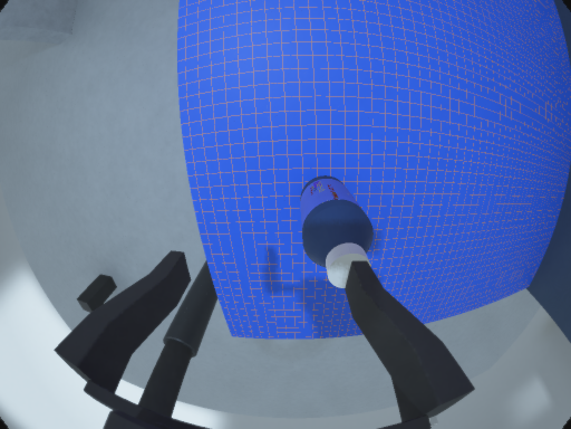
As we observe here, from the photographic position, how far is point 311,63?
8.01 inches

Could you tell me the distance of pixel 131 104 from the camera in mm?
919

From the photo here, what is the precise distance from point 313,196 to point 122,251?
5.724 ft

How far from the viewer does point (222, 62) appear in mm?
205

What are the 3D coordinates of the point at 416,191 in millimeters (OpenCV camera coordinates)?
(178, -31, 257)

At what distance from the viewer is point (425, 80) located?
0.20 metres

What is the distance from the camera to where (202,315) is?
0.49 metres

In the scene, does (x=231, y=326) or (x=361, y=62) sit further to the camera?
(x=231, y=326)

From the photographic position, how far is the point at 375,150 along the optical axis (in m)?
0.24

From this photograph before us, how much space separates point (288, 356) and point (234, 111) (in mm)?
2083

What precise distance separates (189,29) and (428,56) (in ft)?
1.00

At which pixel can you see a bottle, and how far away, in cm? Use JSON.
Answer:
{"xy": [334, 228], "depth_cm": 15.5}

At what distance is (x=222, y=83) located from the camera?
21.6 centimetres

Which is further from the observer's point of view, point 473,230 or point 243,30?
point 473,230

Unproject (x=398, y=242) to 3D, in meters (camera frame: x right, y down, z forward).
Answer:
(0.167, 0.042, 0.290)

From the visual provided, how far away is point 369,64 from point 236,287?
36.9 cm

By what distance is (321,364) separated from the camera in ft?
5.86
